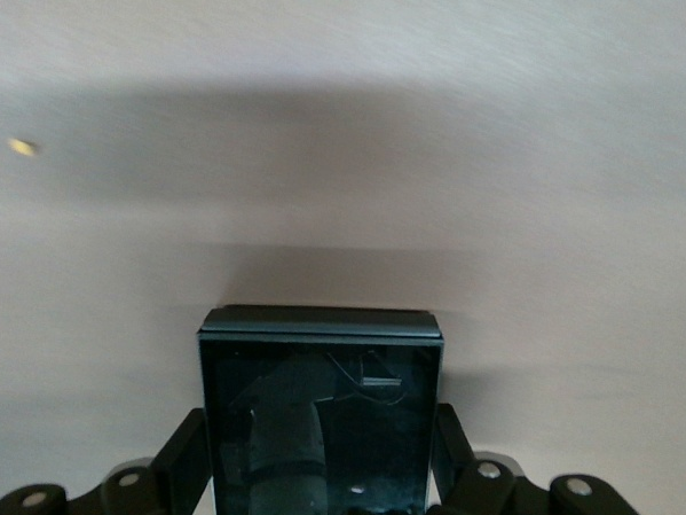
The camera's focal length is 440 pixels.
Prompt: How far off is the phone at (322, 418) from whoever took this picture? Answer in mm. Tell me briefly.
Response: The distance from the camera to the phone at (322, 418) is 136mm.

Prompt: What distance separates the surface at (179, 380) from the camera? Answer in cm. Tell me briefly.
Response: The surface at (179, 380) appears at a camera distance of 15cm.

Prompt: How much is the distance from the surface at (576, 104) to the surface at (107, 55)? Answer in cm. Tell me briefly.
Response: A string stretched from the surface at (576, 104) to the surface at (107, 55) would measure 13cm.

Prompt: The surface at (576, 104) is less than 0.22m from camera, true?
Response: yes

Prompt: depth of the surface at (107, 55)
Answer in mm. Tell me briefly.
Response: Along the camera's viewing axis, the surface at (107, 55) is 121mm out.

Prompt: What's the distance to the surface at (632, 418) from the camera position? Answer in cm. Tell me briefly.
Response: From where the picture was taken, the surface at (632, 418) is about 15cm away.

